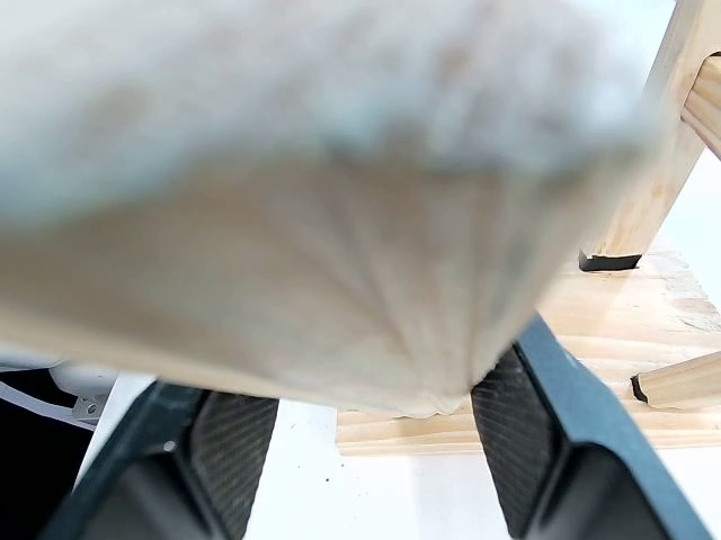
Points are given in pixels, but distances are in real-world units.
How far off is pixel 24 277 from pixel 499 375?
0.09 m

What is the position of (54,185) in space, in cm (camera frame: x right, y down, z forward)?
(-6.3, -1.9, 6.8)

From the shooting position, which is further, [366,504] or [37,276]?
[366,504]

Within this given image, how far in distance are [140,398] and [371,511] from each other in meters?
0.16

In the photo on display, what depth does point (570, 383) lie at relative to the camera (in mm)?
60

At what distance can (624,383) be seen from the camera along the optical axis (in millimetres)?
194

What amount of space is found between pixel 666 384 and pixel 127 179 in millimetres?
250

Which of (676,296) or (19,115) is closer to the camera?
(19,115)

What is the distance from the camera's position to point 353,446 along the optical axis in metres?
0.20

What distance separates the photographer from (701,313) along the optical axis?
0.709 feet

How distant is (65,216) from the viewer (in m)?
0.07

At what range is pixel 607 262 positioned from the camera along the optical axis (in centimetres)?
23.6

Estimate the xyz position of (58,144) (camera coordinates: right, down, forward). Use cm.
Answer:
(-6.8, -2.9, 7.4)

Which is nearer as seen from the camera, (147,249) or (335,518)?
(147,249)

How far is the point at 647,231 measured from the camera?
0.733 feet

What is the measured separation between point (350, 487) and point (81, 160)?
18.7 centimetres

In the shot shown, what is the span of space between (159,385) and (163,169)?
4.5 cm

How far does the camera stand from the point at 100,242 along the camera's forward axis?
0.213 feet

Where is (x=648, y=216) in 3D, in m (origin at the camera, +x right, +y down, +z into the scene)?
(0.177, -0.039, 0.217)

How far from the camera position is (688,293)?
0.22 meters
